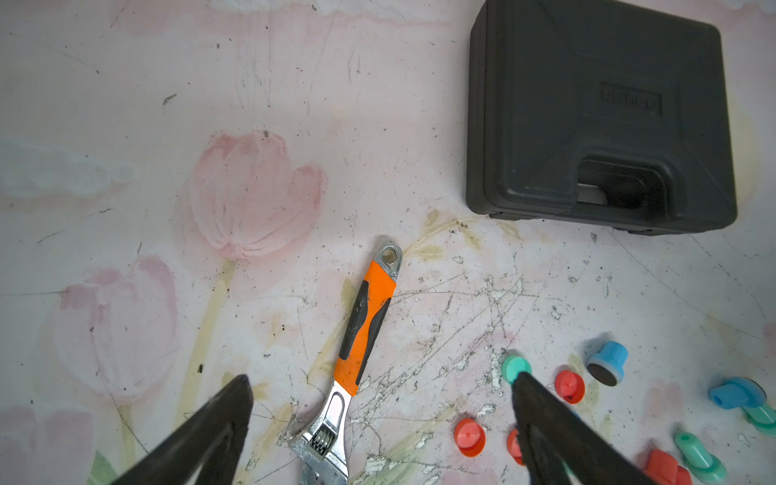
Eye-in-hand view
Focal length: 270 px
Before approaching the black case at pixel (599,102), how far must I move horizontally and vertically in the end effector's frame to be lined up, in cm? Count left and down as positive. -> (-17.8, -7.9)
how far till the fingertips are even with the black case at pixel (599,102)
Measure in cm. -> 18.3
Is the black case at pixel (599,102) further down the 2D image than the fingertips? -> no
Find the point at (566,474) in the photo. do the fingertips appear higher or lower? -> higher
